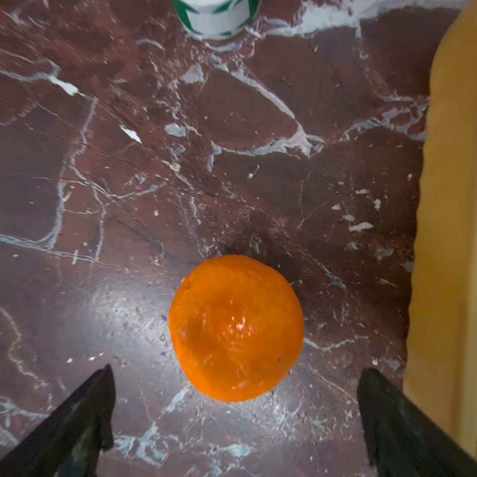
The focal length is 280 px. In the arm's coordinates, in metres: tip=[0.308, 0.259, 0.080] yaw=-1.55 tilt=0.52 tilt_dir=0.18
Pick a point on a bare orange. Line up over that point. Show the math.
Bare orange: at (235, 328)
Going straight down, the gripper lands at: (241, 353)
Error right in the picture ≈ -0.003 m
Error up in the picture ≈ 0.009 m
Picture right, in the arm's axes = (cos(yaw), sin(yaw)) = (cos(-1.55), sin(-1.55)) = (0.021, -1.000)
Picture up, in the arm's axes = (-sin(yaw), cos(yaw)) = (1.000, 0.021)
Move = error right · picture right + error up · picture up = -0.003 · (0.021, -1.000) + 0.009 · (1.000, 0.021) = (0.009, 0.003) m
Goal = tip + move = (0.308, 0.259) + (0.009, 0.003) = (0.317, 0.262) m
Distance to move = √(0.009² + 0.003²) = 0.009 m
Lined up to begin with (within 0.02 m)? 0.009 < 0.02, so yes
